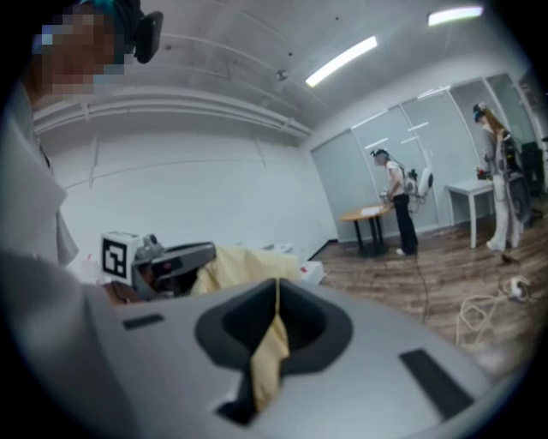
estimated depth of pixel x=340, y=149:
246 cm.
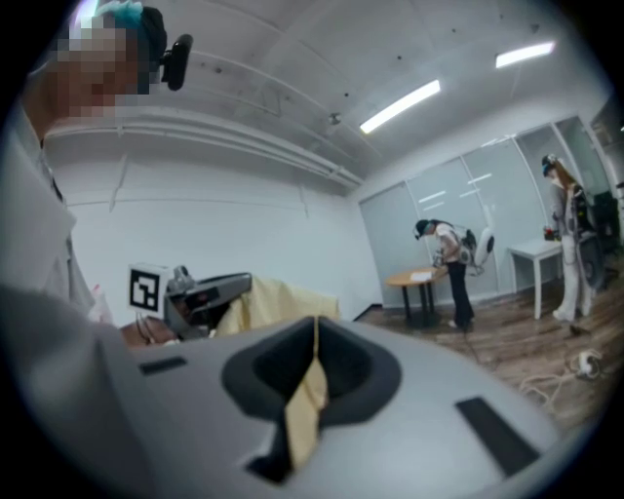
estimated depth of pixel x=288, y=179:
232 cm.
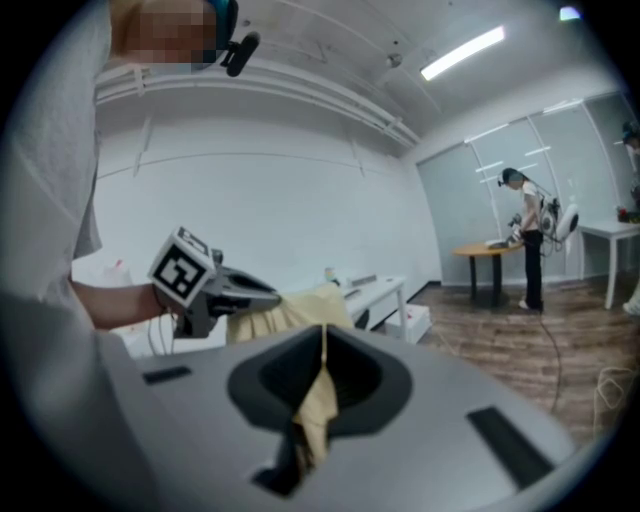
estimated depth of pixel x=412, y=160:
241 cm.
